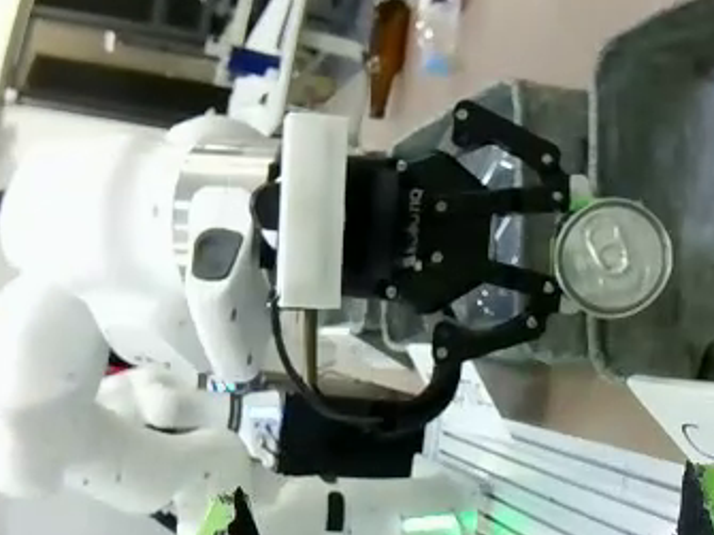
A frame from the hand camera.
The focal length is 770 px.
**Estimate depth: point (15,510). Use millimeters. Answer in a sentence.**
It's roughly 4982 mm from the lens.

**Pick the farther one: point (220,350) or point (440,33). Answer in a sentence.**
I think point (440,33).

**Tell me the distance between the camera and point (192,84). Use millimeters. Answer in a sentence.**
It's about 5865 mm away.

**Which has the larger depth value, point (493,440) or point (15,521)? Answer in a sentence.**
Point (15,521) is further.

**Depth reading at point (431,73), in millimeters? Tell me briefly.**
Around 1058 mm.

